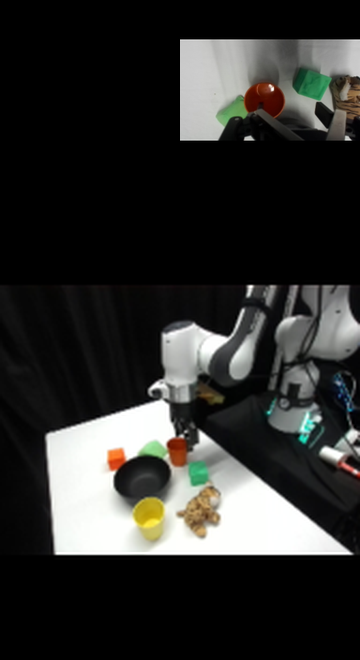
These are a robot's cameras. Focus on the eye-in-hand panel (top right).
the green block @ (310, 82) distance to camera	20.8 cm
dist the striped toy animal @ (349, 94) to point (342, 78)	3.9 cm
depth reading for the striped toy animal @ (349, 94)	21.8 cm
